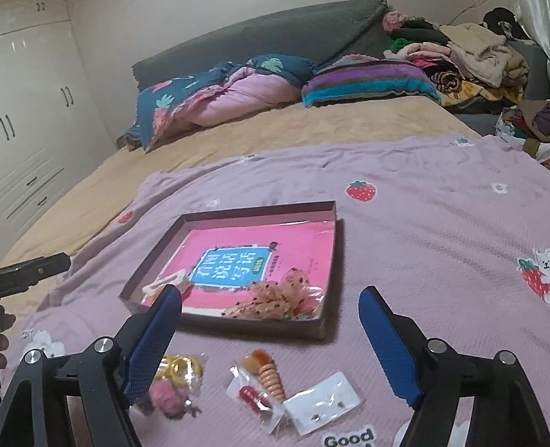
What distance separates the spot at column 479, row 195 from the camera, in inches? The camera is 15.1 inches from the spot at column 479, row 195.
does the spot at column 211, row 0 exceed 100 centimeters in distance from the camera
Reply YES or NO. YES
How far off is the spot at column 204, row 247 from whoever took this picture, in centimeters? 48.3 centimeters or so.
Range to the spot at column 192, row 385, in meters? Depth: 0.262 meters.
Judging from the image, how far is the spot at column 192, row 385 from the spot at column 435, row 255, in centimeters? Approximately 34.5 centimeters.
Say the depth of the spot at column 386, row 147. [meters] Around 0.630 meters.
